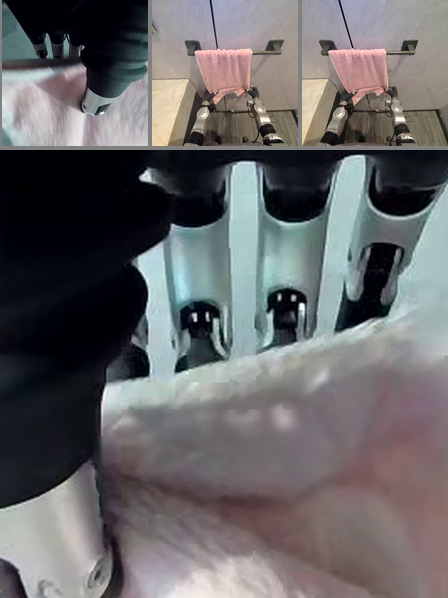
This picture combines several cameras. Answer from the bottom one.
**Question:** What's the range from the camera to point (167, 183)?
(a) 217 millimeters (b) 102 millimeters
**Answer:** (b)

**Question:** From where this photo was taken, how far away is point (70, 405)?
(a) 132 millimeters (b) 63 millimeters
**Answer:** (b)

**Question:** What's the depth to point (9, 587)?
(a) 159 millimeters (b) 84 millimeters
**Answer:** (b)

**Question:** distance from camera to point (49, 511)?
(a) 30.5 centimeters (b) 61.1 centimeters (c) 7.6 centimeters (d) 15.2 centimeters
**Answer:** (c)

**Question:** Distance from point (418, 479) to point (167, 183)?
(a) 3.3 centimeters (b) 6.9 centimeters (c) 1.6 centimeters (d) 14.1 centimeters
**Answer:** (d)

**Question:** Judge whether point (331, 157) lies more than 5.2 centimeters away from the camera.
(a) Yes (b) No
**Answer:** (a)

